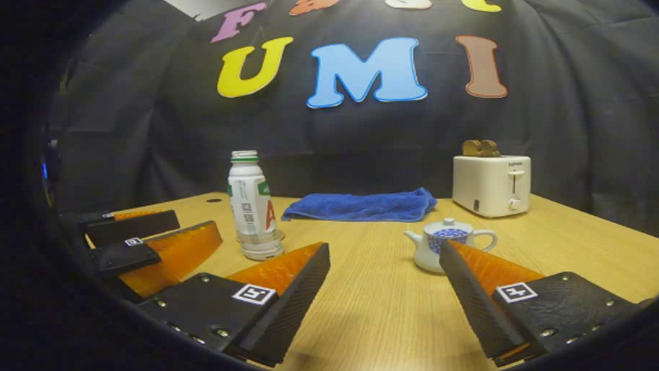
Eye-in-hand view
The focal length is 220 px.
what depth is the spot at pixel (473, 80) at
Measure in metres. 0.499 m.
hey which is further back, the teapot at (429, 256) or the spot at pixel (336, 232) The spot at pixel (336, 232).
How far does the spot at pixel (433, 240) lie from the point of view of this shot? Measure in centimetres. 23.5 cm.
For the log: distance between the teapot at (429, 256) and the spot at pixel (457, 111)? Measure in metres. 0.533 m.
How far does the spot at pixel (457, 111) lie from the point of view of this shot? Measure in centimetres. 54.2 cm.
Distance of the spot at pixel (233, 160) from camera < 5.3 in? No.
